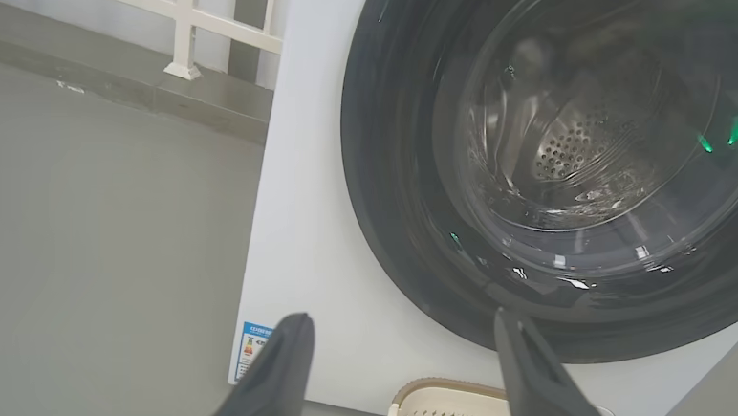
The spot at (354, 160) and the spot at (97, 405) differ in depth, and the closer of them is the spot at (354, 160).
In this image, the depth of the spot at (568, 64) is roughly 43.8 cm.
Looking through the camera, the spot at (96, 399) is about 55.7 cm away.
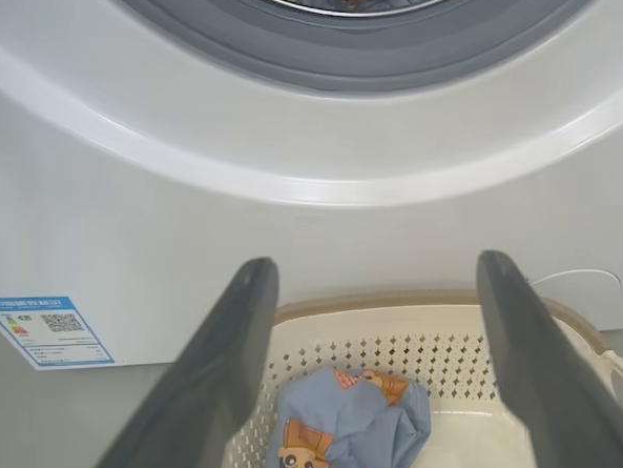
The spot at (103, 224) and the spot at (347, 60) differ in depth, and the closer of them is the spot at (347, 60).
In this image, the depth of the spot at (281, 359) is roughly 42.5 cm.
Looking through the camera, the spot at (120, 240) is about 37.9 cm away.
